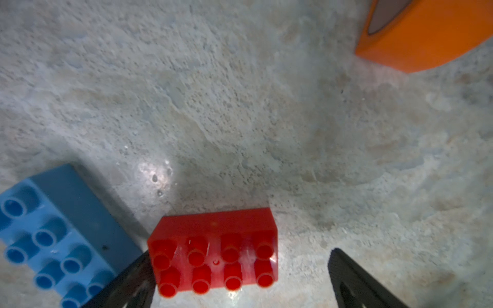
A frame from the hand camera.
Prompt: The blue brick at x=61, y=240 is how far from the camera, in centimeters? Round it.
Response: 8 centimeters or so.

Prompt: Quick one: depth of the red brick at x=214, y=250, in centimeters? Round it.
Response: 9 centimeters or so.

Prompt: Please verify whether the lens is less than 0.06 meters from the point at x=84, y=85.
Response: no

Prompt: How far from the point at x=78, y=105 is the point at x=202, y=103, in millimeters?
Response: It's about 60 millimeters.

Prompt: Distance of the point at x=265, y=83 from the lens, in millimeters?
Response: The depth is 88 millimeters.

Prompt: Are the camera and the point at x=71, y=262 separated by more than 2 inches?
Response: yes

